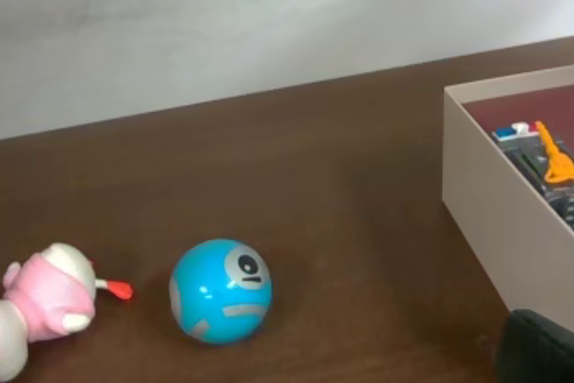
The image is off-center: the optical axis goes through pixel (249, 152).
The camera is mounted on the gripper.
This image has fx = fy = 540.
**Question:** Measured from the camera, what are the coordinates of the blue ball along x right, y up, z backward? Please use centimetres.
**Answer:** [-1.6, -7.0, -28.8]

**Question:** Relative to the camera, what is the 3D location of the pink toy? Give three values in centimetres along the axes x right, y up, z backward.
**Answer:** [-12.3, -9.7, -32.0]

